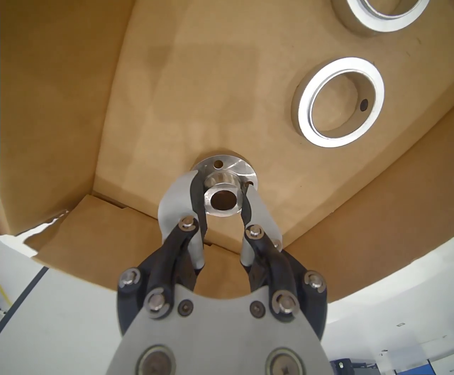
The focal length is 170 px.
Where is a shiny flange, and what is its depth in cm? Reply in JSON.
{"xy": [366, 77], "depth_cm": 8.5}
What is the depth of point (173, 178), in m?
0.143
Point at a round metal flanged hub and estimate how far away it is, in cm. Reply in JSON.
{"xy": [226, 175], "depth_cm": 12.2}
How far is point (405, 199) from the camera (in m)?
0.109
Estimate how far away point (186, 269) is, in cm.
7.8
